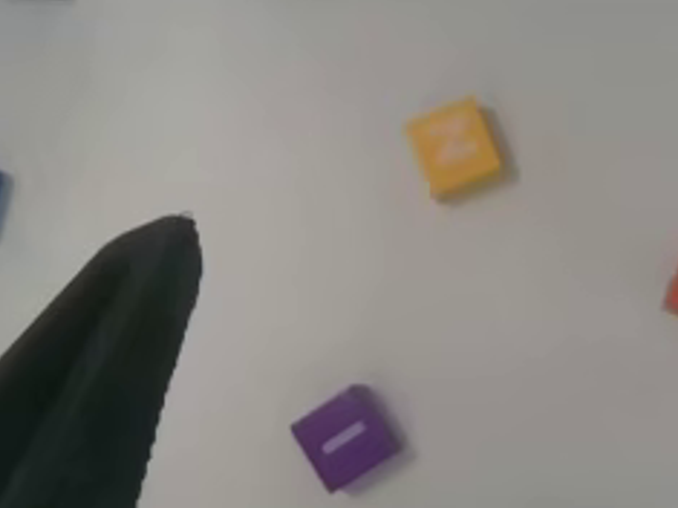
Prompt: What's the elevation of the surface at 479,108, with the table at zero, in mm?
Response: 16 millimetres

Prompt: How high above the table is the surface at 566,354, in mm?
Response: 0 millimetres

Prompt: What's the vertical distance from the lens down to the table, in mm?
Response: 356 millimetres

